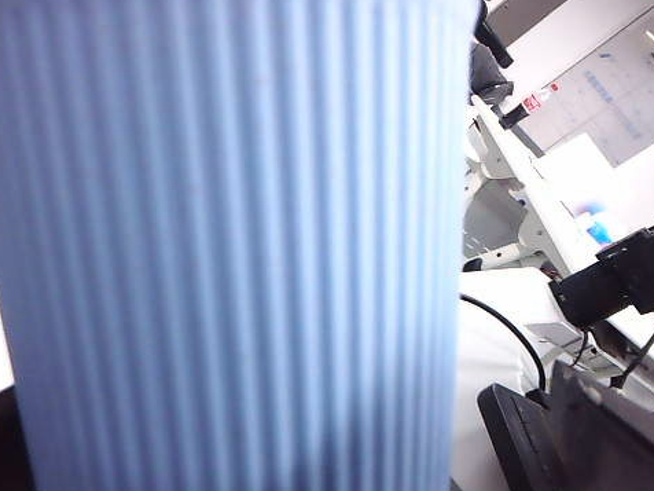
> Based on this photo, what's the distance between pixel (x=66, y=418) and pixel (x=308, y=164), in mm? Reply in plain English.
Pixel (x=308, y=164) lies at a distance from pixel (x=66, y=418) of about 44 millimetres.
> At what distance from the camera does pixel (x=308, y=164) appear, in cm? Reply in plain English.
Looking through the camera, pixel (x=308, y=164) is about 6.7 centimetres away.
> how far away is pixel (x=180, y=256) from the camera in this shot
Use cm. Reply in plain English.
Seen from the camera, pixel (x=180, y=256) lies at a depth of 6.7 centimetres.
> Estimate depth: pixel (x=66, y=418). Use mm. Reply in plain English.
Pixel (x=66, y=418) sits 77 millimetres from the camera.
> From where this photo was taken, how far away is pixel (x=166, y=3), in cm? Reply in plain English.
Seen from the camera, pixel (x=166, y=3) lies at a depth of 5.9 centimetres.
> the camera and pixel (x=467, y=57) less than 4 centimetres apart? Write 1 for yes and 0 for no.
0
